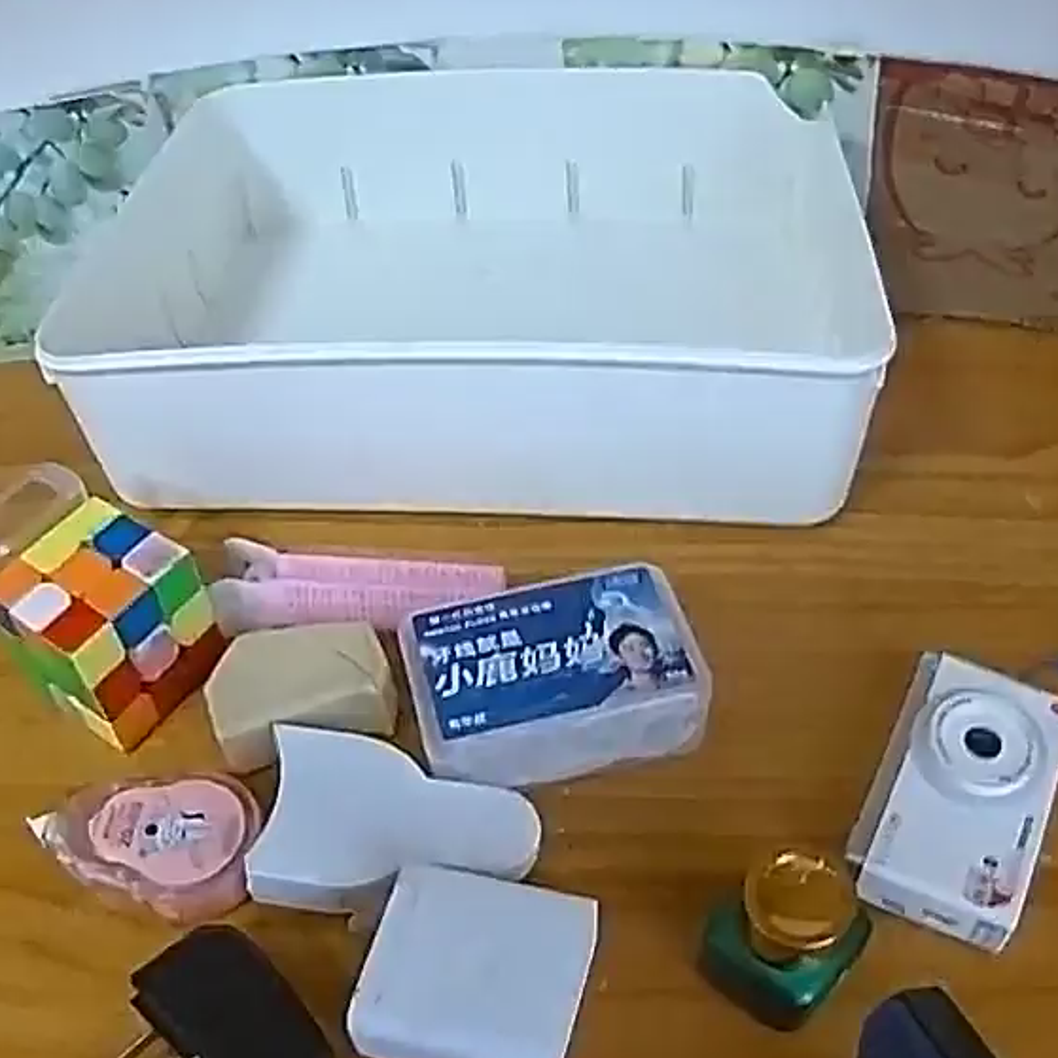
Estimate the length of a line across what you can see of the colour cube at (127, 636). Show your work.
True size ≈ 7.7 cm
Opposite edges: (39, 534), (184, 702)
Size in pixels = √((184 − 39)² + (702 − 534)²) = 222 px
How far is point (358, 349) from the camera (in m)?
0.38
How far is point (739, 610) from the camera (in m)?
0.41
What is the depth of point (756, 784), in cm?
36.0
